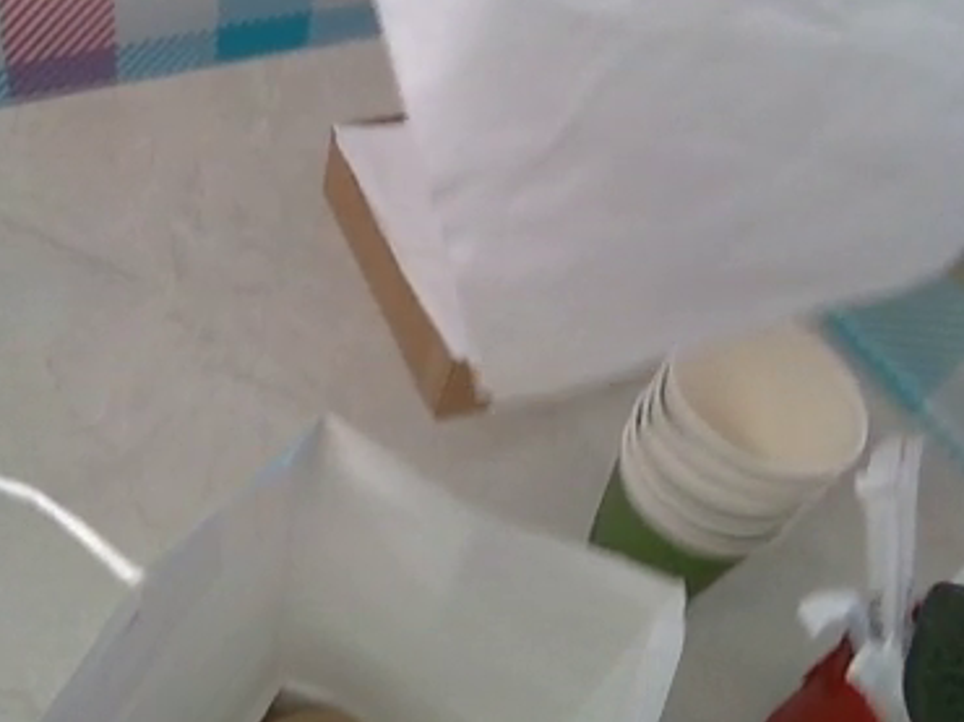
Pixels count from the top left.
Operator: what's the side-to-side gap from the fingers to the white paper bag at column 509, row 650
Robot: With respect to the gripper tips, the lateral displacement of the white paper bag at column 509, row 650 is 0.035 m to the right.
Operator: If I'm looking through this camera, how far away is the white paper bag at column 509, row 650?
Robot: The camera depth at the white paper bag at column 509, row 650 is 0.320 m.
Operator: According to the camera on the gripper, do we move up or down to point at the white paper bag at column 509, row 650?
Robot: Per the wrist feed, pointing the jaws at the white paper bag at column 509, row 650 needs a move down.
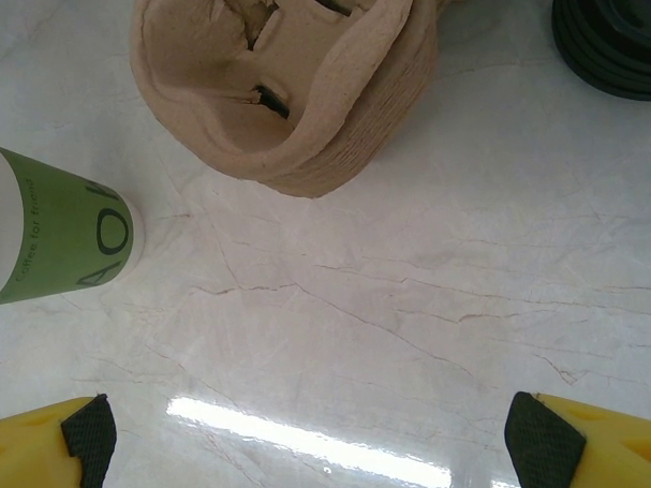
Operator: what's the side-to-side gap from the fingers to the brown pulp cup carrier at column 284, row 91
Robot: With respect to the gripper tips, the lateral displacement of the brown pulp cup carrier at column 284, row 91 is 0.010 m to the left.
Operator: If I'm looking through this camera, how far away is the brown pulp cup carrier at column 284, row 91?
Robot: The camera depth at the brown pulp cup carrier at column 284, row 91 is 0.182 m.
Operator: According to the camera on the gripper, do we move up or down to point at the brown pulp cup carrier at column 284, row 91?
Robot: Per the wrist feed, pointing the jaws at the brown pulp cup carrier at column 284, row 91 needs a move up.
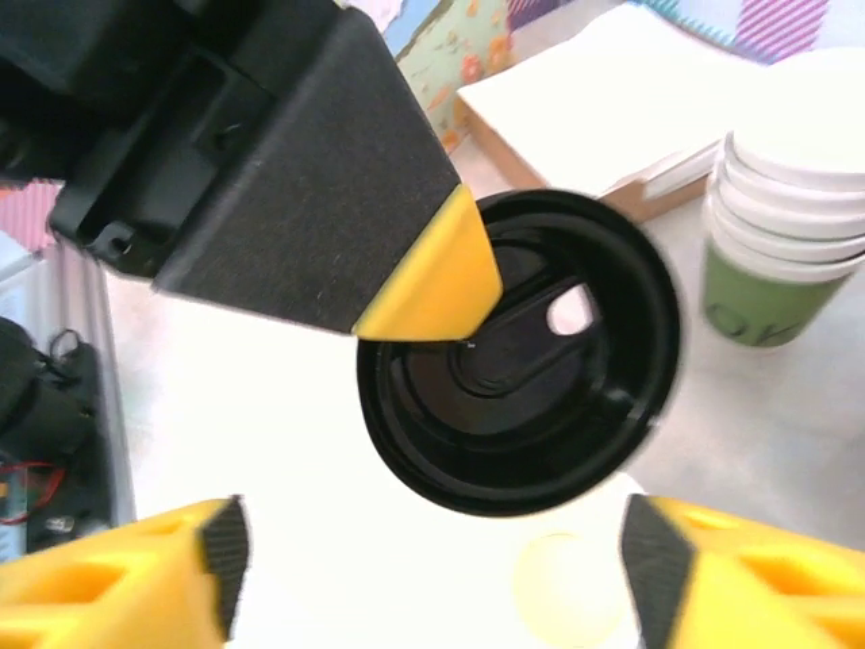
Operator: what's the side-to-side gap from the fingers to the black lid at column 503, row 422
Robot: With respect to the gripper tips, the lateral displacement of the black lid at column 503, row 422 is 0.022 m to the right.
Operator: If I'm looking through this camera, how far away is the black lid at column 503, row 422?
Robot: The camera depth at the black lid at column 503, row 422 is 0.162 m.
